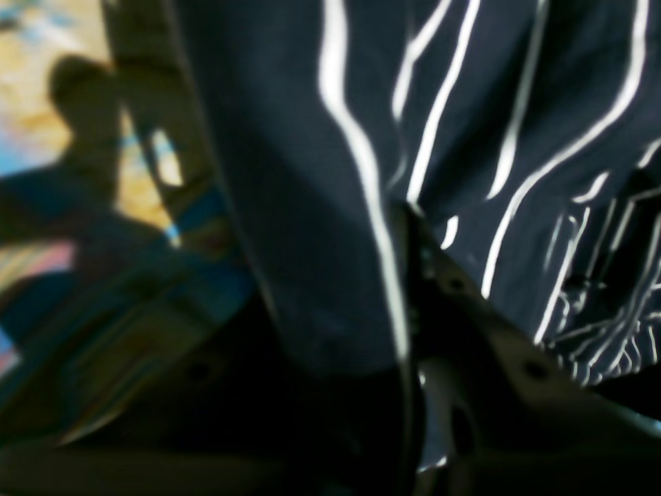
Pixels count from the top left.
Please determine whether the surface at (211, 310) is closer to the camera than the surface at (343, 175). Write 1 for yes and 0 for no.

0

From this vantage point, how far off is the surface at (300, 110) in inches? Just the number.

3.0

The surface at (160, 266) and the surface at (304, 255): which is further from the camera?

surface at (160, 266)

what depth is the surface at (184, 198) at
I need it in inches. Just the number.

3.9

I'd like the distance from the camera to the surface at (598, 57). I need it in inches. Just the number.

4.9

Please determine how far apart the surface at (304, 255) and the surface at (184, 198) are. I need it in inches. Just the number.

1.5

